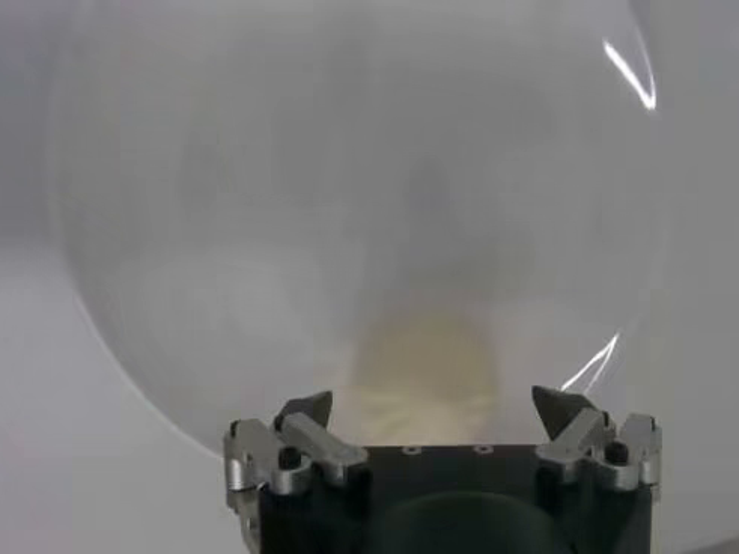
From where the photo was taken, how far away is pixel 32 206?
23.7 centimetres

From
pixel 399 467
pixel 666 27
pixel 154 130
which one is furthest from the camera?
pixel 666 27

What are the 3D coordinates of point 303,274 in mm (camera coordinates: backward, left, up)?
(-263, 34, 1)

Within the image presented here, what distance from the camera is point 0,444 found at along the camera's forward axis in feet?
0.81

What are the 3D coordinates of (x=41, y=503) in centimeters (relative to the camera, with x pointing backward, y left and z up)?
(-25.5, 16.1, -11.2)

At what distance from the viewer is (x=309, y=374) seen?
27.1 cm

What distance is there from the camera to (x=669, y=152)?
0.30 m

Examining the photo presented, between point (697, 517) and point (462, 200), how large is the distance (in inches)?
12.35

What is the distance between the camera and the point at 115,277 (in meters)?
0.23

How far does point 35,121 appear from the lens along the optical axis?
0.23m

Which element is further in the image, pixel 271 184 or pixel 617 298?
pixel 617 298

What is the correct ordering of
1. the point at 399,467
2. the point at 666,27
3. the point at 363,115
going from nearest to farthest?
the point at 399,467 → the point at 363,115 → the point at 666,27

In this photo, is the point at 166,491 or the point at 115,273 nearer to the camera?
the point at 115,273

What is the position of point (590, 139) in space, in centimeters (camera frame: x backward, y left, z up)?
(-27.9, -12.9, 8.0)

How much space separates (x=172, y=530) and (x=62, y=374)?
100 mm

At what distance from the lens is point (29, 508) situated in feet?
0.83

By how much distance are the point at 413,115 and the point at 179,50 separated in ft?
0.37

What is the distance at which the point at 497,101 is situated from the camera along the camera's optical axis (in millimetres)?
270

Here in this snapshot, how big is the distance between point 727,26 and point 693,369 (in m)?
0.23

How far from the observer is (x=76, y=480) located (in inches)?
10.10

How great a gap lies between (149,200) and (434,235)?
0.466ft

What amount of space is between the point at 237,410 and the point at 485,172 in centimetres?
18.4

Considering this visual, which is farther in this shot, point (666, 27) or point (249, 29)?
point (666, 27)
